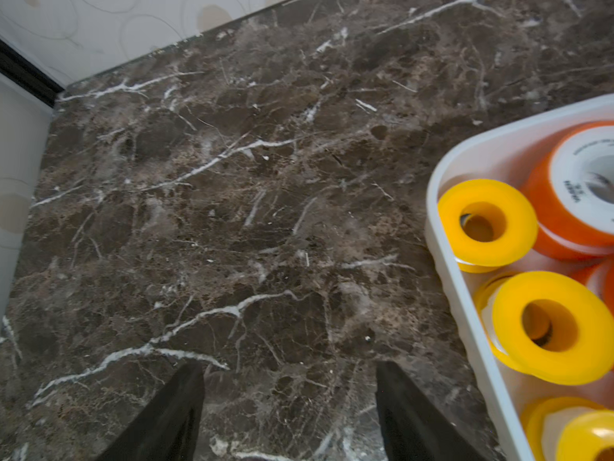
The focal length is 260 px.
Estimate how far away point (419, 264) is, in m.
0.22
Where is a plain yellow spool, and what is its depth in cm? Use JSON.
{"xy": [490, 223], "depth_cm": 19.0}
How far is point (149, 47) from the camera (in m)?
0.44
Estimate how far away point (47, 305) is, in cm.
31.5
